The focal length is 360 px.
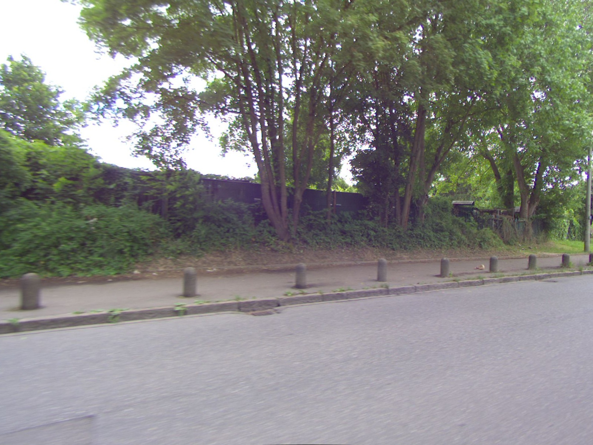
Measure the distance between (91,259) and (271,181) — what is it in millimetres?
5837

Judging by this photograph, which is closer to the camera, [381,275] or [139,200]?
[381,275]

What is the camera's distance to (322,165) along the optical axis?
47.8 ft

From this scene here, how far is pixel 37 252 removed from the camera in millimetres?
8777

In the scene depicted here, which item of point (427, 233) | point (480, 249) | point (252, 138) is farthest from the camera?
point (480, 249)

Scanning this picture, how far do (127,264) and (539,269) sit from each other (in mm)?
13236

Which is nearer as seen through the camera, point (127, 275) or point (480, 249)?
point (127, 275)

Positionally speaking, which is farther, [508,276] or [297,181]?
[297,181]

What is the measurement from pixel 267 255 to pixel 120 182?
16.3ft

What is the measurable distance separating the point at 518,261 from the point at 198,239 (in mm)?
12882

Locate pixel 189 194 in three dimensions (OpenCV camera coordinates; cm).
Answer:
(-313, -78, 1085)

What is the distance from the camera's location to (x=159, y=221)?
36.5 ft

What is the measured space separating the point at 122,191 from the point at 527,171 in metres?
25.3

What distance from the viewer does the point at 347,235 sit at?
45.5 feet

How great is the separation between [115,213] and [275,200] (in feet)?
16.4

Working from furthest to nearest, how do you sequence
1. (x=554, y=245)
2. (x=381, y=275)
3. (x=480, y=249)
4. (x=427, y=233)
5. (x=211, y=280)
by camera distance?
(x=554, y=245), (x=480, y=249), (x=427, y=233), (x=381, y=275), (x=211, y=280)

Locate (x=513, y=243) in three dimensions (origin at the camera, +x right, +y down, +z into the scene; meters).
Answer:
(13.87, 1.25, 22.75)

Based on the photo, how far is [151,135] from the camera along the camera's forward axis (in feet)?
47.9

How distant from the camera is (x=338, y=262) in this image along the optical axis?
492 inches

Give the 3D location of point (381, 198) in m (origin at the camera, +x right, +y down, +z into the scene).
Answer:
(3.89, -1.06, 16.59)

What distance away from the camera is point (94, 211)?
964cm

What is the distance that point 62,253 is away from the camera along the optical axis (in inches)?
357

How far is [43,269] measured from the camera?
879 centimetres
